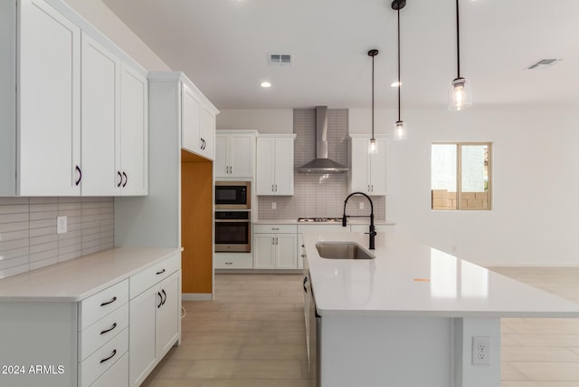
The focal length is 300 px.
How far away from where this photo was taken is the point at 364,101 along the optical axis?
4898 mm

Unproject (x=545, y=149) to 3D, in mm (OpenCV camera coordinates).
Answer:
(4554, -774, 5262)

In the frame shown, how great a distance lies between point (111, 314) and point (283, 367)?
130 centimetres

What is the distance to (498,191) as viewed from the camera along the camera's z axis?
5.28 m

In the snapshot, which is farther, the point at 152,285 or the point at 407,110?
the point at 407,110

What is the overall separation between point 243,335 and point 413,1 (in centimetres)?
322

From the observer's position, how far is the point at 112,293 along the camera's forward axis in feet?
5.30

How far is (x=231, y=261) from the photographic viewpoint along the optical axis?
15.6ft

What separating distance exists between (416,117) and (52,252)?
5428 millimetres

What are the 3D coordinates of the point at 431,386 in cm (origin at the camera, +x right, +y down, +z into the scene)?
(61, 83, 127)

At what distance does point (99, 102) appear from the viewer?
1.89 metres

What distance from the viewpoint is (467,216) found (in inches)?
208

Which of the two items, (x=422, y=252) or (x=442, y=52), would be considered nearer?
(x=422, y=252)

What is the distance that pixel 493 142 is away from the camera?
5285mm

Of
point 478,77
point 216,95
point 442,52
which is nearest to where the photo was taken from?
point 442,52

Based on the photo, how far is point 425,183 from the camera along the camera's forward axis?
5316 millimetres

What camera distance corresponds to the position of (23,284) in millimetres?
1525

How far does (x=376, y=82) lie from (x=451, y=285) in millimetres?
3340

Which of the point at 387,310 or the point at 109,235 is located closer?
the point at 387,310

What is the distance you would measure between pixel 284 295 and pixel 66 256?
2477mm

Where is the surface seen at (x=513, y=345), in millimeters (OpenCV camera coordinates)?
(1949, 1323, 2570)

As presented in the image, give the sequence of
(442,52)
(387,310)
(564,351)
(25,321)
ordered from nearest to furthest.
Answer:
(387,310), (25,321), (564,351), (442,52)

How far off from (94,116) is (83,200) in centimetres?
74
